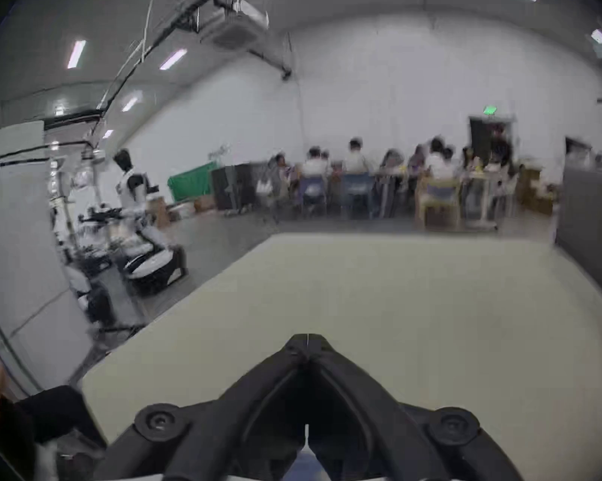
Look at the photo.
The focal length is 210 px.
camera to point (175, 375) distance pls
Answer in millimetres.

Maybe 469 millimetres.

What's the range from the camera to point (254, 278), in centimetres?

Maybe 98.5 centimetres.

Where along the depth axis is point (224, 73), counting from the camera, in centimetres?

588.2 centimetres or so.

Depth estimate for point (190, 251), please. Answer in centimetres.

Estimated at 322.3 centimetres.

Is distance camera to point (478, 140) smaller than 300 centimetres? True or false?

false

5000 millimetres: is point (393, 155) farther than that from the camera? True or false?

false

